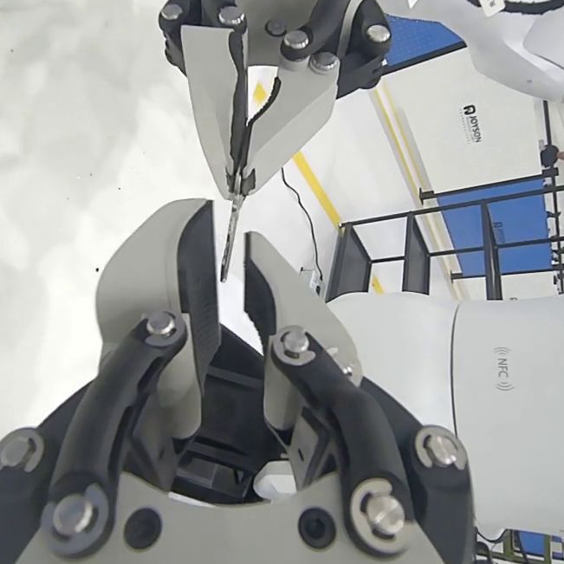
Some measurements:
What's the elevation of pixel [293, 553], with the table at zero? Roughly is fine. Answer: 7 in
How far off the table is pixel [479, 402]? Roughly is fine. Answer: 8 in
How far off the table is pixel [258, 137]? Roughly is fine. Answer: 6 in
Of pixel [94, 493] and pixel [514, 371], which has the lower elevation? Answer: pixel [94, 493]
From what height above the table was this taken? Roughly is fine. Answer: 9 in
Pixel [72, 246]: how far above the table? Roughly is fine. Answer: 0 in
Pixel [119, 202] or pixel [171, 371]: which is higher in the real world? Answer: pixel [171, 371]
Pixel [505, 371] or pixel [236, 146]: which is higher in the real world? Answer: pixel [505, 371]
